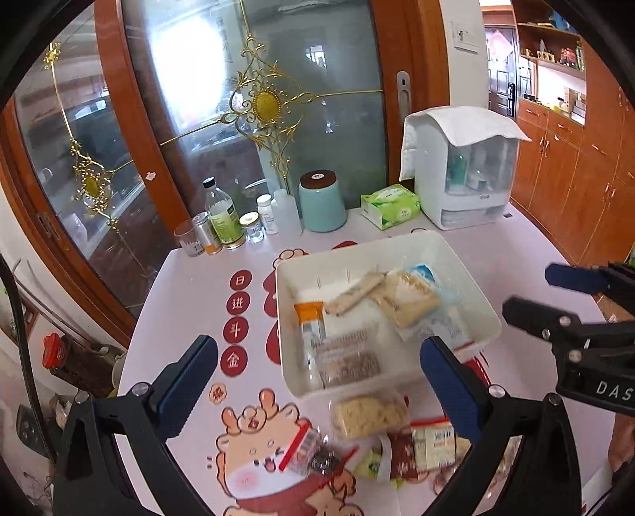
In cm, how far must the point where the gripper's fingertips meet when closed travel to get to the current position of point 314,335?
27.0

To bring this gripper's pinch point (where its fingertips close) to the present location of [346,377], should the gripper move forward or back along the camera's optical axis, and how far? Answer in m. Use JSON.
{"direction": "forward", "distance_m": 0.182}

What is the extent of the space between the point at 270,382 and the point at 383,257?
30.7cm

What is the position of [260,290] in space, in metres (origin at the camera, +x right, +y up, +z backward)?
(-0.120, -0.047, -0.515)

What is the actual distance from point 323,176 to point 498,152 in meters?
0.445

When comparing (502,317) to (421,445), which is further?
(502,317)

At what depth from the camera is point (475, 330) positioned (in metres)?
0.338

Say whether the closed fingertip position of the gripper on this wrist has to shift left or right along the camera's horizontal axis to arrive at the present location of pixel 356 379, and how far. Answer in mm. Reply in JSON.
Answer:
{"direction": "right", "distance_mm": 56}

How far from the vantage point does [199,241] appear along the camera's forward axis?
24.50 inches

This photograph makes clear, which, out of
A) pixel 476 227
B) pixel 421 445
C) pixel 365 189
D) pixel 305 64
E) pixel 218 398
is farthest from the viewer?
pixel 365 189

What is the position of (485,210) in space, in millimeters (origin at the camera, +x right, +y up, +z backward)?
(447, 153, -517)

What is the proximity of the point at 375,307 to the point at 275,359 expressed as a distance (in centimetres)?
20.0

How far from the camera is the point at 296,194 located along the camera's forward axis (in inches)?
26.04

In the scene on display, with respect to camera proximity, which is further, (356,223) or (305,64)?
(356,223)

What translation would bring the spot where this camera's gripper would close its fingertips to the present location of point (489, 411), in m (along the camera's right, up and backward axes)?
(0.058, -0.012, 0.076)

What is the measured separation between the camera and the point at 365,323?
417mm

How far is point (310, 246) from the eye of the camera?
23.28 inches

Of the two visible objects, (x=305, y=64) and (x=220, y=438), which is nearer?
(x=220, y=438)

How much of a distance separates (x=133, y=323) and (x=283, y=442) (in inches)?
46.31

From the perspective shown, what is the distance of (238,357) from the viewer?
0.408 m

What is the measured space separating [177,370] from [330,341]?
0.287 meters

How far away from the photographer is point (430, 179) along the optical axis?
503mm

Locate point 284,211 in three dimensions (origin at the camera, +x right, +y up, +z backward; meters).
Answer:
(-0.075, 0.138, -0.576)

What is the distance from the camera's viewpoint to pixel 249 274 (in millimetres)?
557

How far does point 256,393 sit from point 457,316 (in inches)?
14.75

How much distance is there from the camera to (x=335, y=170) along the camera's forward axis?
25.27 inches

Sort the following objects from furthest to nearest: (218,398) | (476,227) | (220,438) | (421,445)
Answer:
1. (476,227)
2. (218,398)
3. (220,438)
4. (421,445)
